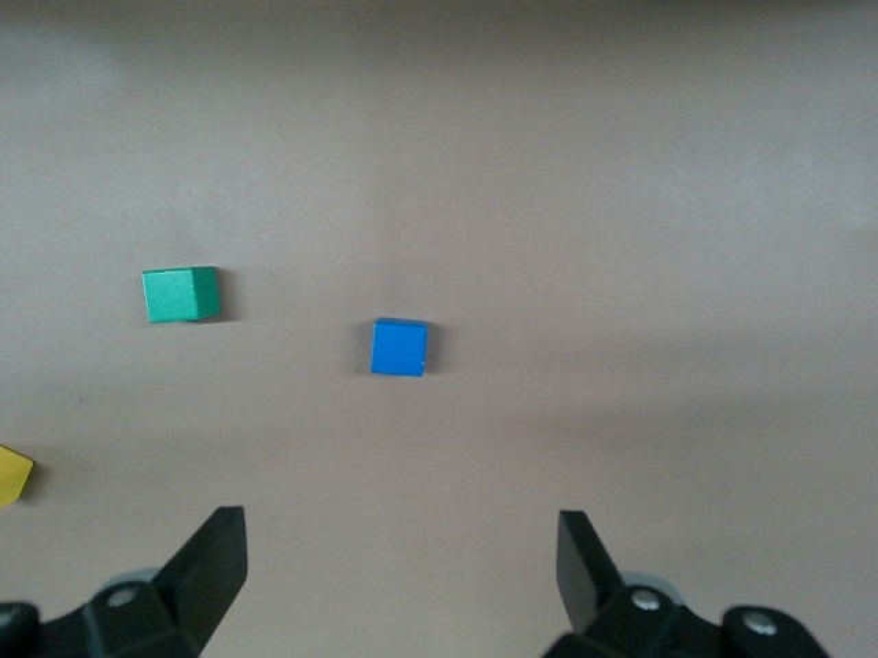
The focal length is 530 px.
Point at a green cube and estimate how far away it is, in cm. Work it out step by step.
Location: (181, 294)
Endpoints: (179, 267), (183, 321)
Span in the image = sqrt((183 - 179)^2 + (321 - 267)^2) = 54 px
True span ≈ 5.1 cm
Depth = focal length * true span / span in the image = 530 * 5.1 / 54 = 50.1 cm
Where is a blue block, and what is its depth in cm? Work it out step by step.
Location: (401, 348)
Endpoints: (372, 345), (427, 349)
Span in the image = sqrt((427 - 372)^2 + (349 - 345)^2) = 55 px
True span ≈ 5.2 cm
Depth = focal length * true span / span in the image = 530 * 5.2 / 55 = 50.1 cm
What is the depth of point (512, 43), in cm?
51.4
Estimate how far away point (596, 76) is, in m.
0.518
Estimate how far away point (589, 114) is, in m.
0.523
